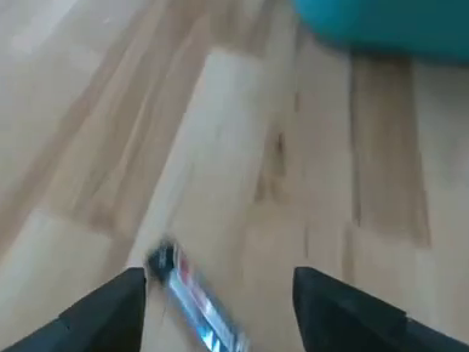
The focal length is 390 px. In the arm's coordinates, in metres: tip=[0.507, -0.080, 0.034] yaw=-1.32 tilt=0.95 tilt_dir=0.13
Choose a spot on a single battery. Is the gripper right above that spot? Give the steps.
Single battery: pixel (199, 308)
Spot straight below the gripper: (199, 332)
Offset right in the picture ≈ 0.000 m
Offset up in the picture ≈ 0.008 m
Picture right, in the arm's axes = (cos(yaw), sin(yaw)) = (cos(-1.32), sin(-1.32)) = (0.248, -0.969)
Picture up, in the arm's axes = (-sin(yaw), cos(yaw)) = (0.969, 0.248)
Move = offset right * picture right + offset up * picture up = 0.000 * (0.248, -0.969) + 0.008 * (0.969, 0.248) = (0.008, 0.002) m
Target = tip + move = (0.507, -0.080) + (0.008, 0.002) = (0.515, -0.078) m
Distance to move = sqrt(0.008^2 + 0.002^2) = 0.008 m
Lined up (within 0.02 m)? 0.008 < 0.02, so yes
